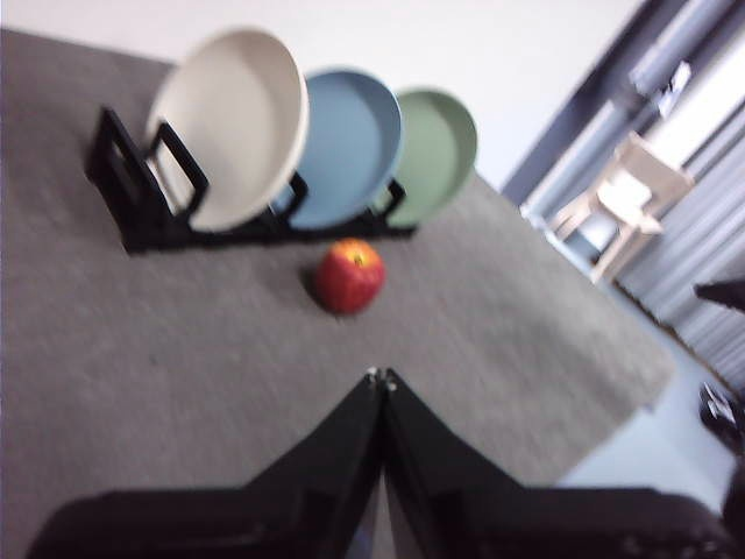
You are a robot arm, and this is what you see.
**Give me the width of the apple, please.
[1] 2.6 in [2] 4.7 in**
[1] 2.6 in

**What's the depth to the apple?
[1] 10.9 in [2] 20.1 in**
[2] 20.1 in

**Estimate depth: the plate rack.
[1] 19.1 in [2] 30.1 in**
[1] 19.1 in

